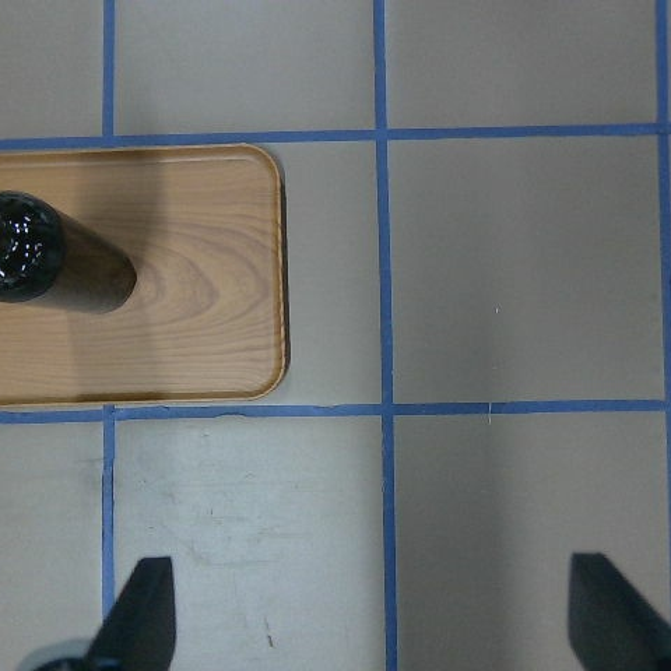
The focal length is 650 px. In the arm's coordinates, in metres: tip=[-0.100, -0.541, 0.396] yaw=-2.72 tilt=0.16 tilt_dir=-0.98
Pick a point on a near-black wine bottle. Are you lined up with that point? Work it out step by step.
Near-black wine bottle: at (16, 250)
Spot straight below the gripper: (345, 429)
Offset right in the image: about -0.199 m
Offset up in the image: about 0.124 m
Image right, in the arm's axes = (cos(yaw), sin(yaw)) = (cos(-2.72), sin(-2.72)) = (-0.912, -0.409)
Image up, in the arm's axes = (-sin(yaw), cos(yaw)) = (0.409, -0.912)
Move = offset right * image right + offset up * image up = -0.199 * (-0.912, -0.409) + 0.124 * (0.409, -0.912) = (0.232, -0.032) m
New position = tip + move = (-0.100, -0.541) + (0.232, -0.032) = (0.132, -0.573) m
Distance to move = sqrt(0.232^2 + (-0.032)^2) = 0.234 m
Lined up (within 0.02 m)? 0.234 >= 0.02, so no
